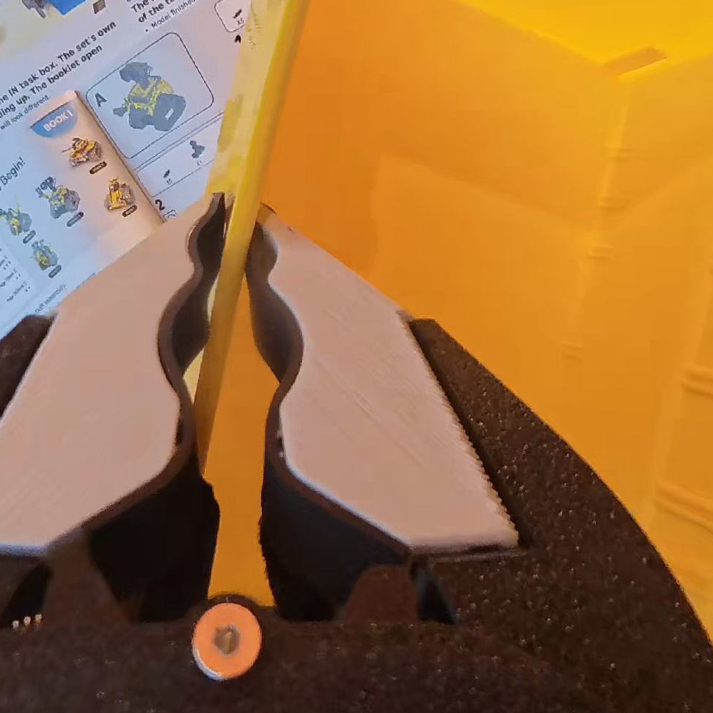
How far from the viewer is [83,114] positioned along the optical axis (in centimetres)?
31.2

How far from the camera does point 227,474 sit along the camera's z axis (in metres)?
0.190

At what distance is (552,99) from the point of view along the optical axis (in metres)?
0.251

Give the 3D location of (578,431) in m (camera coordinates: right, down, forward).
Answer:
(0.089, 0.027, 0.282)

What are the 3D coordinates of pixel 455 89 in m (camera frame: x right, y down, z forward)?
(0.037, -0.106, 0.228)

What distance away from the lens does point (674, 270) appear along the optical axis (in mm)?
258

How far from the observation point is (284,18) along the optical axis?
110 mm

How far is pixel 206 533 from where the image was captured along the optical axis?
18.6 cm

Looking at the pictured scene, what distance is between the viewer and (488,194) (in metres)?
0.246

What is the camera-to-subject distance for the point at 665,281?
259mm

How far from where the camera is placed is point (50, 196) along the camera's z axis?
31.1cm
